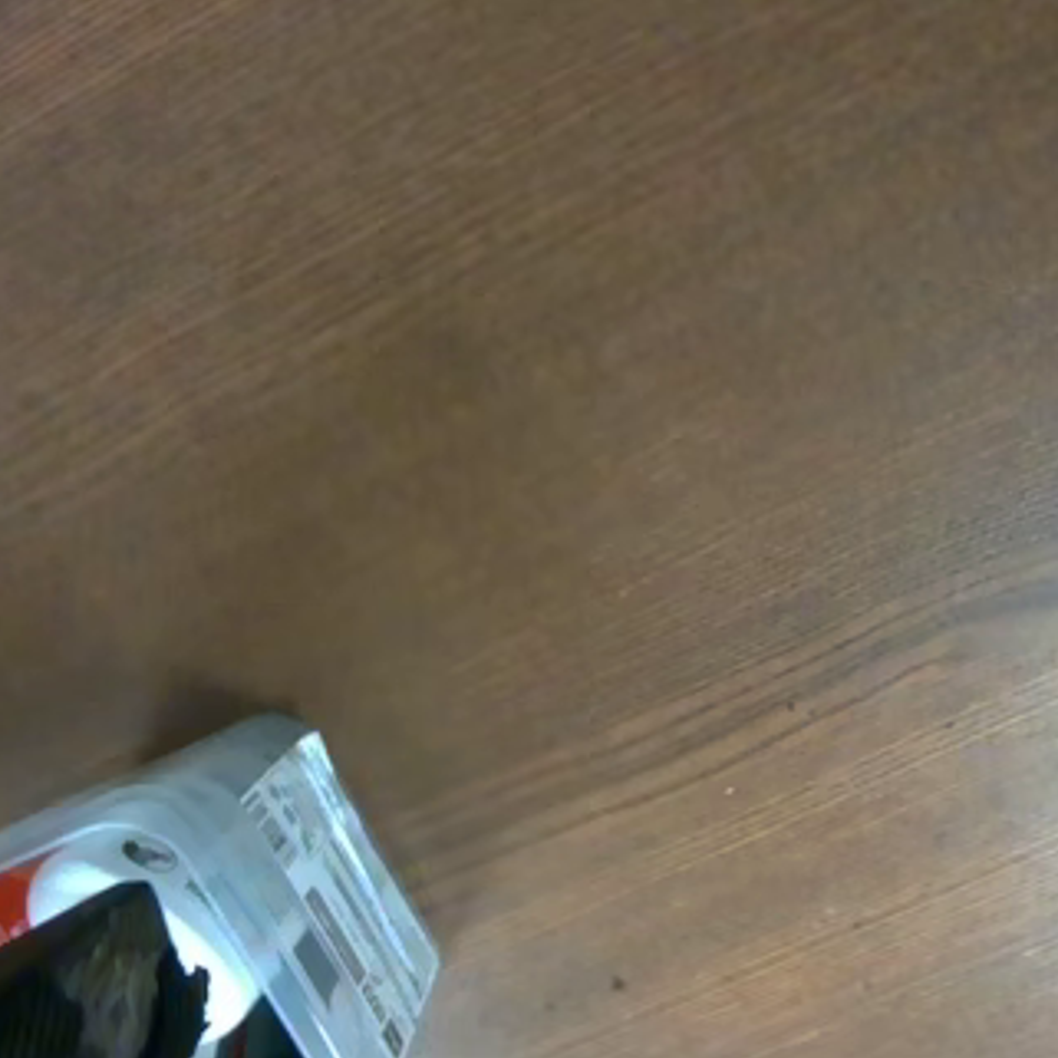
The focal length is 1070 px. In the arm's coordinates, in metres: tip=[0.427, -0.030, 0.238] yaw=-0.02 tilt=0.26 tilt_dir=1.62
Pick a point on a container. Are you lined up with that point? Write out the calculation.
Container: at (304, 921)
Where the gripper would land: (704, 529)
Offset right in the picture ~ -0.108 m
Offset up in the picture ~ -0.098 m
Picture right, in the arm's axes = (cos(yaw), sin(yaw)) = (cos(-0.02), sin(-0.02)) = (1.000, -0.020)
Picture up, in the arm's axes = (-sin(yaw), cos(yaw)) = (0.020, 1.000)
Move = offset right * picture right + offset up * picture up = -0.108 * (1.000, -0.020) + (-0.098) * (0.020, 1.000) = (-0.110, -0.096) m
Goal = tip + move = (0.427, -0.030) + (-0.110, -0.096) = (0.317, -0.126) m
Distance to move = sqrt((-0.110)**2 + (-0.096)**2) = 0.146 m
Lined up (within 0.02 m)? 0.146 >= 0.02, so no
